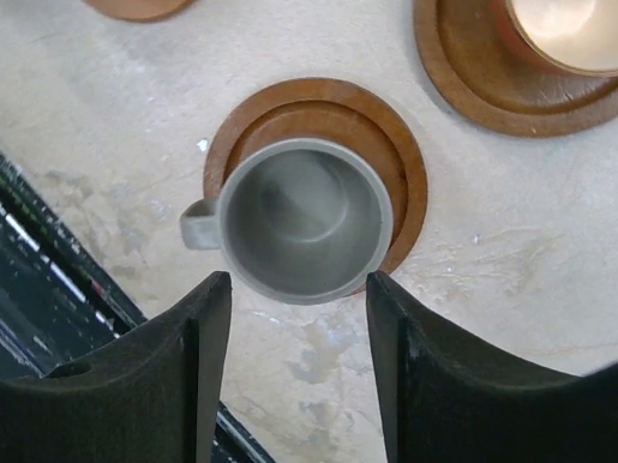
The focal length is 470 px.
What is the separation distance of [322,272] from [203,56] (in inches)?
4.68

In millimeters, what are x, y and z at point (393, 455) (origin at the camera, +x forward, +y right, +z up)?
(109, 19, -52)

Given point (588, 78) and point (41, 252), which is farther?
point (41, 252)

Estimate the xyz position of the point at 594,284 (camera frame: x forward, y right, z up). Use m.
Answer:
(0.229, 0.139, -0.026)

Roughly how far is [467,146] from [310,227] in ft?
0.27

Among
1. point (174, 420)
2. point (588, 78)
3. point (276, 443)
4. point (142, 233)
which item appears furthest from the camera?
point (276, 443)

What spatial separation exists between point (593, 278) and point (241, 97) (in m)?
0.19

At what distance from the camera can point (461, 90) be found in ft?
0.67

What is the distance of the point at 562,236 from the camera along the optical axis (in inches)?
8.87

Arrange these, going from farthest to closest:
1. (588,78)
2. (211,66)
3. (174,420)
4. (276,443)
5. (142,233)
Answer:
(276,443), (142,233), (211,66), (588,78), (174,420)

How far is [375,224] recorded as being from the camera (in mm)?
190

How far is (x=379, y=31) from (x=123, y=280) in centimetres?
19.3

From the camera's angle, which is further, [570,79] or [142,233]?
[142,233]

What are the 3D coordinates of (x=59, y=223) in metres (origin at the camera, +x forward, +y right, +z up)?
(0.268, -0.144, 0.005)

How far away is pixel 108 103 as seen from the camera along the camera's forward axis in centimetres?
24.1

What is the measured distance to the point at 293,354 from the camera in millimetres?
269

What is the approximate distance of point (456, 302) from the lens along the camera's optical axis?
243 mm

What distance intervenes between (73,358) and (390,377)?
249mm

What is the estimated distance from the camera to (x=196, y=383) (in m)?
0.10

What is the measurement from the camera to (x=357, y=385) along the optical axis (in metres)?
0.27

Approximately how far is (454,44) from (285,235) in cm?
11.5

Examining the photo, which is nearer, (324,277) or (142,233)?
(324,277)

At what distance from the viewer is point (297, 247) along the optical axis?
0.754 ft
